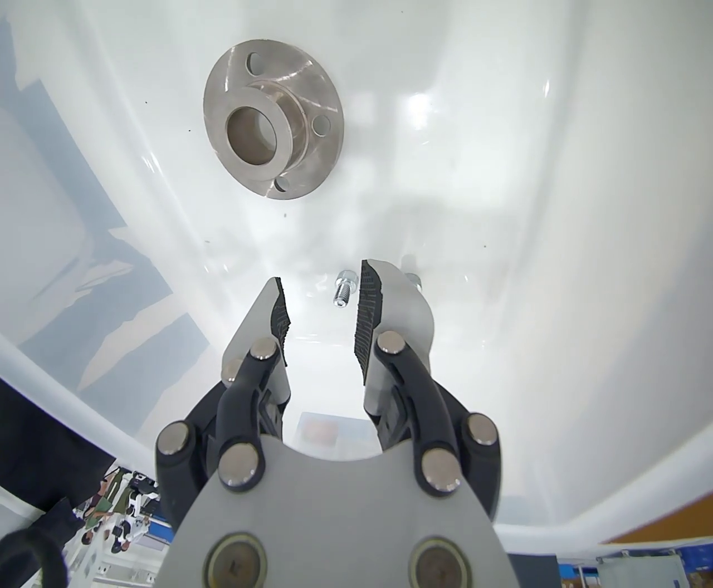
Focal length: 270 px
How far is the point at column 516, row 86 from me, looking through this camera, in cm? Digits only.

8.5

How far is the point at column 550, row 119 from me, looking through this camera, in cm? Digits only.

8.9

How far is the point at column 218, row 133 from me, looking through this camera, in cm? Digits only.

9.2

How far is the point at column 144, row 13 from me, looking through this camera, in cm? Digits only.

9.2

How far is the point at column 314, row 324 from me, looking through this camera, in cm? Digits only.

18.6

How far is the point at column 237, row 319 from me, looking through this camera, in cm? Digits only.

19.8

